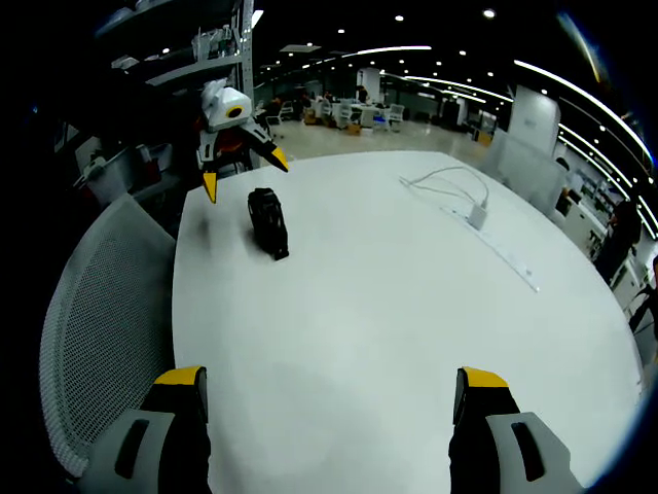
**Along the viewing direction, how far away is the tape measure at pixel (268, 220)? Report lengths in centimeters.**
From the viewpoint of this photo, the tape measure at pixel (268, 220) is 31.4 centimeters away.

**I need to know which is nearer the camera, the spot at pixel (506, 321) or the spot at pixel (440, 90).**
Of the spot at pixel (440, 90) and the spot at pixel (506, 321), the one nearer the lens is the spot at pixel (506, 321).

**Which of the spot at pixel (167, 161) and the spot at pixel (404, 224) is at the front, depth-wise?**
Of the spot at pixel (167, 161) and the spot at pixel (404, 224), the shallower in depth is the spot at pixel (404, 224).

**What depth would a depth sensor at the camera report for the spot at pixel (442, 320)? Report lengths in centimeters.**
The spot at pixel (442, 320) lies at roughly 24.4 centimeters from the camera.

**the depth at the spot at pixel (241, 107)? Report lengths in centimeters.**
The distance between the lens and the spot at pixel (241, 107) is 25.8 centimeters.

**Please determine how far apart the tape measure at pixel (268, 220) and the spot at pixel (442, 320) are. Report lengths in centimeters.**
The segment joining the tape measure at pixel (268, 220) and the spot at pixel (442, 320) has a length of 28.0 centimeters.

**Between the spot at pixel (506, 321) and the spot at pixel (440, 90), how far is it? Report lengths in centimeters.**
distance from the spot at pixel (440, 90) to the spot at pixel (506, 321) is roughly 598.3 centimeters

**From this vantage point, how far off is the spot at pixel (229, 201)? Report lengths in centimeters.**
The picture puts the spot at pixel (229, 201) at a depth of 44.7 centimeters.

